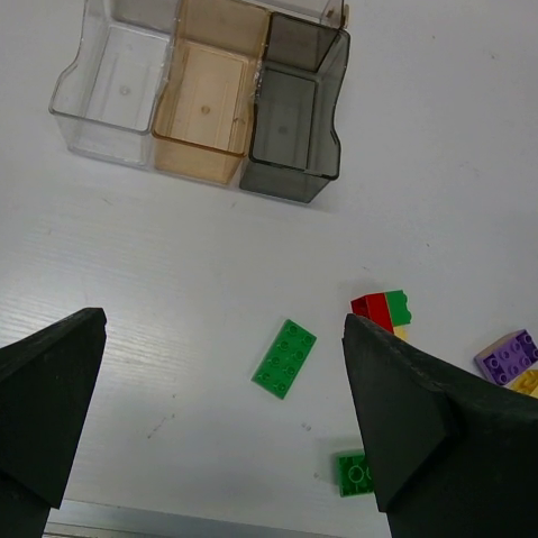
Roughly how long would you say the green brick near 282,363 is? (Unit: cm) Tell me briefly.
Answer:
Looks like 6.3 centimeters.
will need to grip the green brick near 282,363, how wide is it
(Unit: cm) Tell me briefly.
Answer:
It's about 3.3 centimeters across.
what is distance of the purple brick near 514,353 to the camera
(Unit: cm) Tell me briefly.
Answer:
The depth is 42.3 centimeters.
